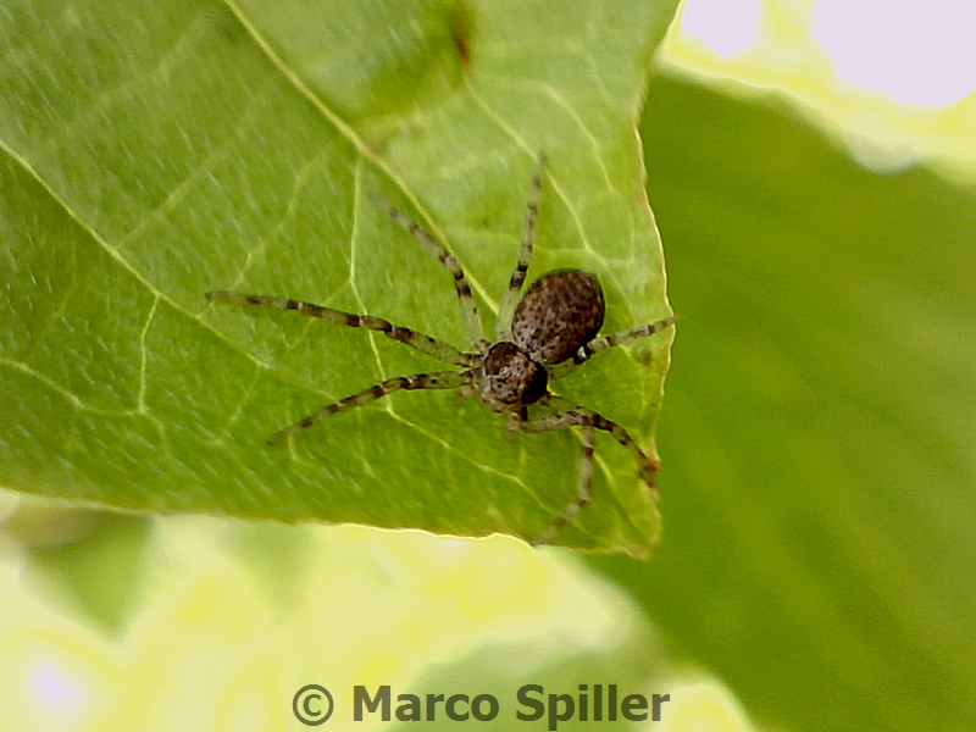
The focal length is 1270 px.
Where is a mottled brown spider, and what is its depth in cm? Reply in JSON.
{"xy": [506, 360], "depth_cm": 4.8}
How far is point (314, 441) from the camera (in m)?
0.036
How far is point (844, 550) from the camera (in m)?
0.048
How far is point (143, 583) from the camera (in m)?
0.052
